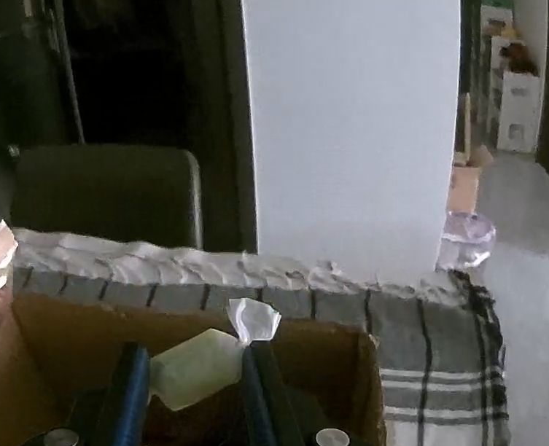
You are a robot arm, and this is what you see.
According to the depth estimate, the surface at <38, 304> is 25.2 centimeters from the camera.
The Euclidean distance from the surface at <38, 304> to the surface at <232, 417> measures 14.7 centimeters.
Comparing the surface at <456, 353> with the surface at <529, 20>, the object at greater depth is the surface at <529, 20>.
